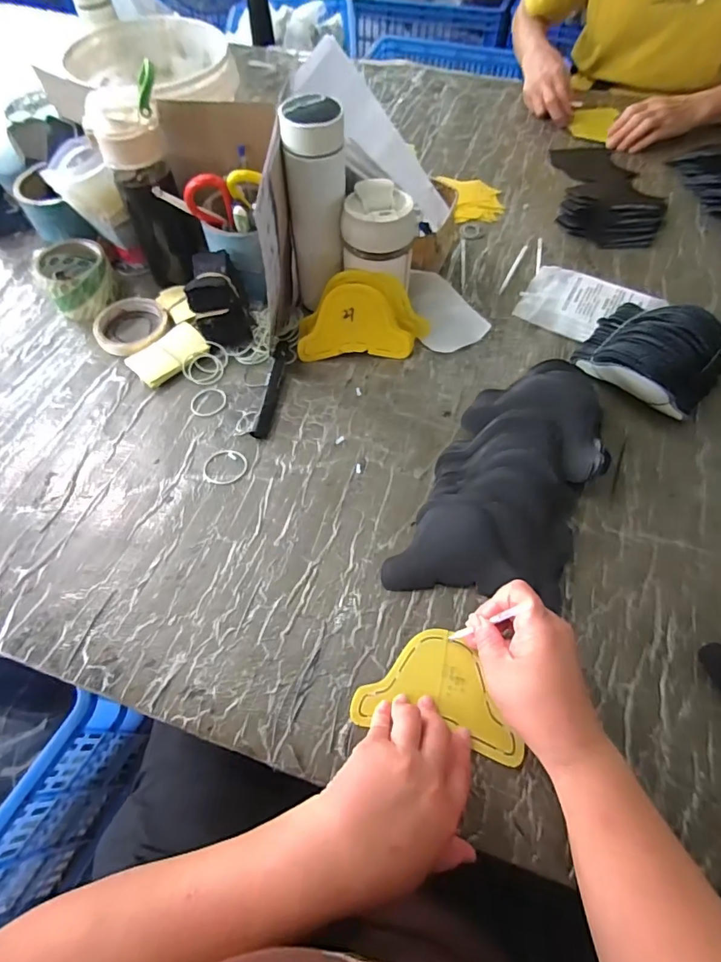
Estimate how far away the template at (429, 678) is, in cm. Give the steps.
Endpoints: (351, 698), (524, 745)
True size ≈ 15.4 cm
Apparent size = sqrt((524 - 351)^2 + (745 - 698)^2) = 179 px
Focal length ≈ 480 px
Depth = focal length * true size / apparent size = 480 * 15.4 / 179 = 41.3 cm
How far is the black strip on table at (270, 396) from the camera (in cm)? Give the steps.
Endpoints: (287, 342), (258, 440)
True size ≈ 12.5 cm
Apparent size = sqrt((287 - 258)^2 + (440 - 342)^2) = 102 px
Depth = focal length * true size / apparent size = 480 * 12.5 / 102 = 58.8 cm
